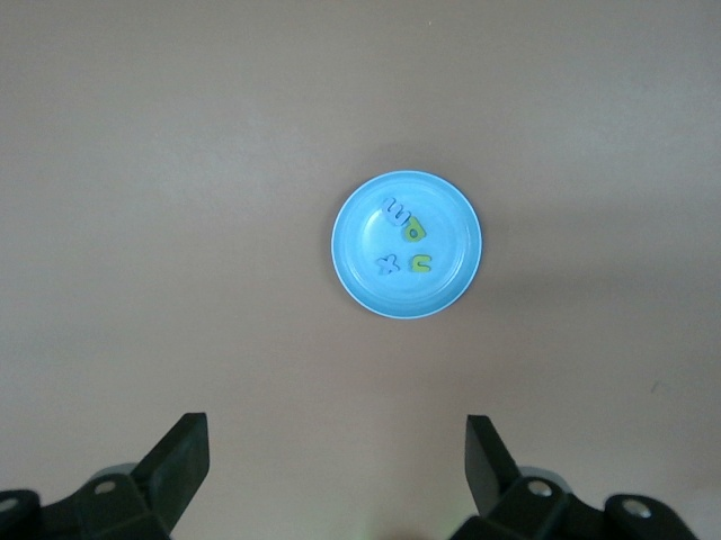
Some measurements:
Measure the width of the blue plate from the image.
0.200 m
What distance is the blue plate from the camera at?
0.603 m
